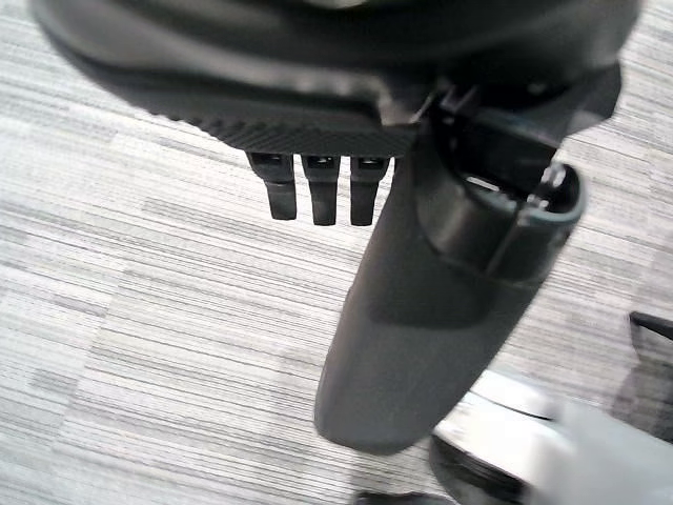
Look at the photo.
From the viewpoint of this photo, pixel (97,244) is 55.9 centimetres away.
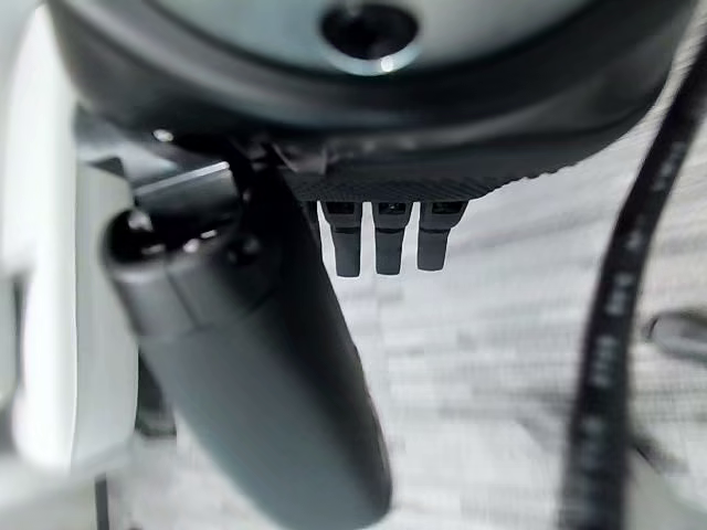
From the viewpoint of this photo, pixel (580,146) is 6.1 centimetres away.
